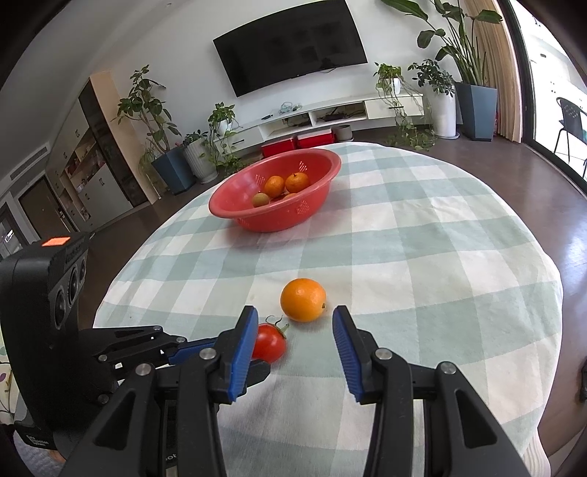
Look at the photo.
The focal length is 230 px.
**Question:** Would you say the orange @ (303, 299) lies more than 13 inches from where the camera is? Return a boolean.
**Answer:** False

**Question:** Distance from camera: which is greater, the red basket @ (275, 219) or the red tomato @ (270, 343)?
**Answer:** The red basket is further away.

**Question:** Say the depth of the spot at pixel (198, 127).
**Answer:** 83.1 inches.

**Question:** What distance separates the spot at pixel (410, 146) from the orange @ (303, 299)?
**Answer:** roughly 72.8 inches

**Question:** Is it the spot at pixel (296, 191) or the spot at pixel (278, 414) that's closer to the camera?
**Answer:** It looks like the spot at pixel (278, 414) is nearer.

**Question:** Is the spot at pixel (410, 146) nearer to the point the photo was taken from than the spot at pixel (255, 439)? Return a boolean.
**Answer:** False

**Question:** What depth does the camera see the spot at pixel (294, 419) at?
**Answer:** Its depth is about 5.0 inches.

